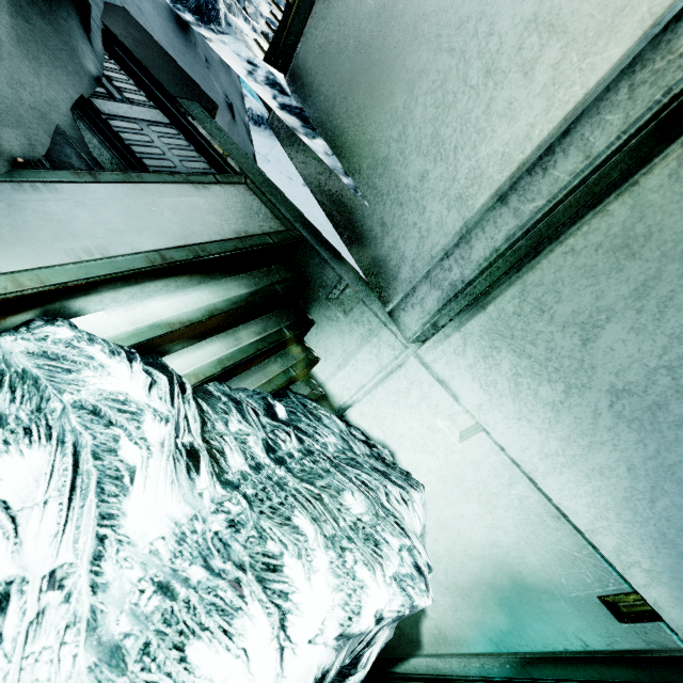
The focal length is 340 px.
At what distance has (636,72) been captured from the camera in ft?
3.08

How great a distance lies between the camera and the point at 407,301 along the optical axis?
155 cm

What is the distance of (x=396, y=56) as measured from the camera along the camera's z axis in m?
1.49

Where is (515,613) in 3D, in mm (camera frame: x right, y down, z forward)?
(906, 1410, 1773)

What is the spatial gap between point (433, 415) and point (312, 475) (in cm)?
77

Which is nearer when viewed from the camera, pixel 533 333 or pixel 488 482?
pixel 533 333

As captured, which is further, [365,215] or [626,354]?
[365,215]

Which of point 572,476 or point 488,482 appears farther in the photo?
point 488,482

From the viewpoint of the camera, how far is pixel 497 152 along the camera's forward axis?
1217 mm

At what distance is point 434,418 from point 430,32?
163 centimetres

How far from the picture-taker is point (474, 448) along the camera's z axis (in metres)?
1.56

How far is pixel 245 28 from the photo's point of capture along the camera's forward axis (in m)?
2.72

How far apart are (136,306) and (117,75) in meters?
1.38

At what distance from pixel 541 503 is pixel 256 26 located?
4257 millimetres

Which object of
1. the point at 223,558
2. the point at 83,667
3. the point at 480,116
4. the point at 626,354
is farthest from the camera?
the point at 480,116

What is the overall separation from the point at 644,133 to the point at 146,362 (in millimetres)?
1600

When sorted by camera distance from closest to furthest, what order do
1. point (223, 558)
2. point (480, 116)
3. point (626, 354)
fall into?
1. point (223, 558)
2. point (626, 354)
3. point (480, 116)

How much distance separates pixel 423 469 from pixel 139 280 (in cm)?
152

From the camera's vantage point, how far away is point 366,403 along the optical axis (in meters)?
1.82

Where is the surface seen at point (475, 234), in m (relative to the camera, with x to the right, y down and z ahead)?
(0.51, -0.41, 1.30)

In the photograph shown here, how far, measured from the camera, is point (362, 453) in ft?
4.88

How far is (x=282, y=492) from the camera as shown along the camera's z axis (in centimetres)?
93

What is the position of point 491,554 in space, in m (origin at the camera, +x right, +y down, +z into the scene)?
(0.76, 1.07, 1.72)
